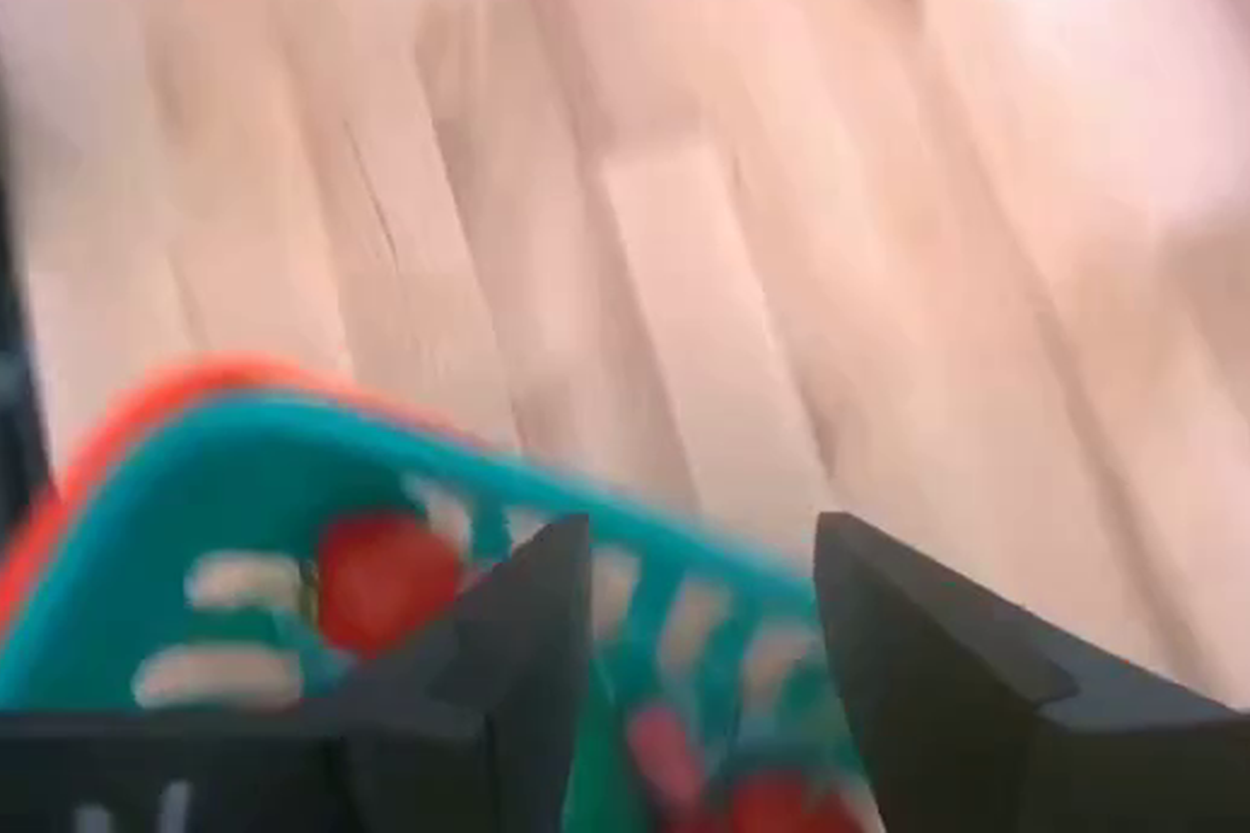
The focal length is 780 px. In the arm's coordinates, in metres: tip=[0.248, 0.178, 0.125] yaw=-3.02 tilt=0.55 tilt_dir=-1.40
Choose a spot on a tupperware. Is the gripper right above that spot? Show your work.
Tupperware: at (237, 566)
Spot straight below the gripper: (684, 543)
Error right in the picture ≈ -0.123 m
Error up in the picture ≈ -0.008 m
Picture right, in the arm's axes = (cos(yaw), sin(yaw)) = (cos(-3.02), sin(-3.02)) = (-0.993, -0.121)
Picture up, in the arm's axes = (-sin(yaw), cos(yaw)) = (0.121, -0.993)
Move = error right × picture right + error up × picture up = -0.123 × (-0.993, -0.121) + (-0.008) × (0.121, -0.993) = (0.121, 0.023) m
New position = tip + move = (0.248, 0.178) + (0.121, 0.023) = (0.369, 0.201) m
Distance to move = √(0.121² + 0.023²) = 0.123 m
Lined up (within 0.02 m)? 0.123 ≥ 0.02, so no
